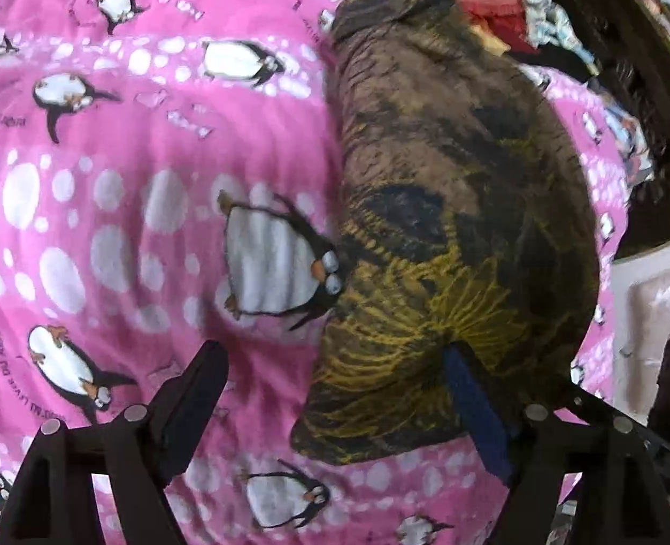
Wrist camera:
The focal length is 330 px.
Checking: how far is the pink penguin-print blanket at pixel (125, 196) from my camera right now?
It's roughly 9.6 centimetres from the lens.
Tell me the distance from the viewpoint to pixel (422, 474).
Approximately 19.0 centimetres.
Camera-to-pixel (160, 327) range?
Around 10.9 centimetres.
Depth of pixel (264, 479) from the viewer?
About 15.2 centimetres.
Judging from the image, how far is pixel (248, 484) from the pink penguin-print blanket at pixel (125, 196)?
It's about 15.3 centimetres.
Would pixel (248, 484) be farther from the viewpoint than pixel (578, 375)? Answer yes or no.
no
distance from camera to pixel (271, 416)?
I'd estimate 15.3 centimetres.
